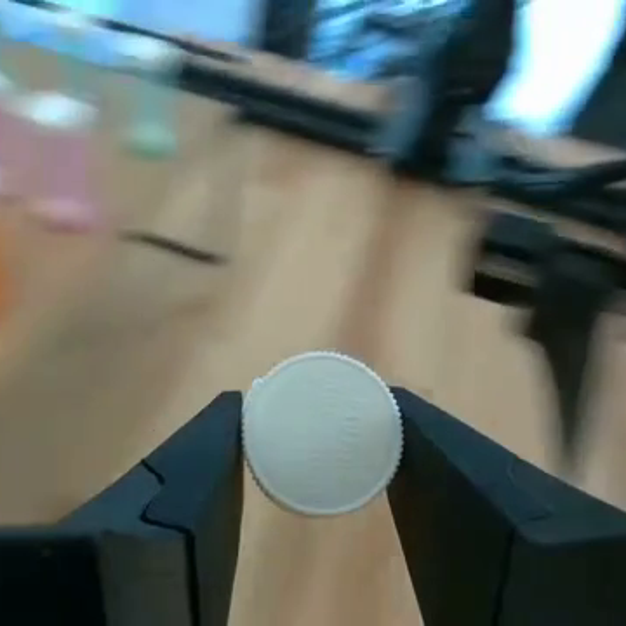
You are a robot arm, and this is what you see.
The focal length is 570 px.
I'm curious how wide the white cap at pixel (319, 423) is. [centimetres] 2.5 cm
